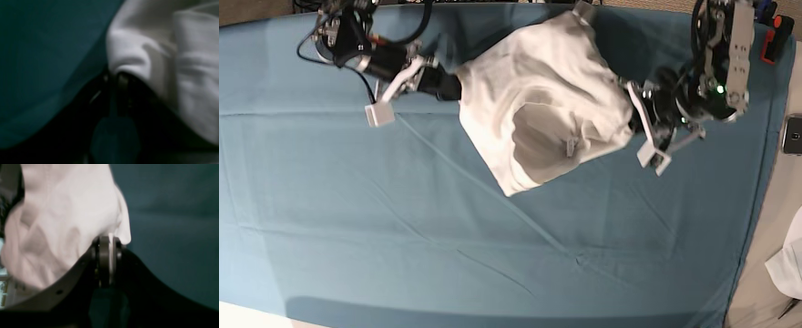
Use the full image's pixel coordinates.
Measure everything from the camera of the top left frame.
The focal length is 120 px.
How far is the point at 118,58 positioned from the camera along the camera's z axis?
109 mm

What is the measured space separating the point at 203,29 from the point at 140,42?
2.60 inches

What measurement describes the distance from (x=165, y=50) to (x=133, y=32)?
1.48 inches

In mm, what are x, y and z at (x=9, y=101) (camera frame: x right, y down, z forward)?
(-96, 19, 126)

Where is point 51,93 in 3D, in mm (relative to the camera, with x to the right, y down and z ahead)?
(-57, 12, 127)

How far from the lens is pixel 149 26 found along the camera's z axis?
11.8cm

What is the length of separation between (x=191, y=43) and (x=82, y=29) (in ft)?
0.348

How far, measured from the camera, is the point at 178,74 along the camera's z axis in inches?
4.82

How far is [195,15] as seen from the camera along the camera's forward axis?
0.115m

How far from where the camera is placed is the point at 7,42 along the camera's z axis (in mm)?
120

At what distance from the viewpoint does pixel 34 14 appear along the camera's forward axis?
0.385 feet

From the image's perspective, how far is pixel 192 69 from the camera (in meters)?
0.119

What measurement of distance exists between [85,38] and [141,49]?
5.4cm

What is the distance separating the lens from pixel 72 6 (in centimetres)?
11.8
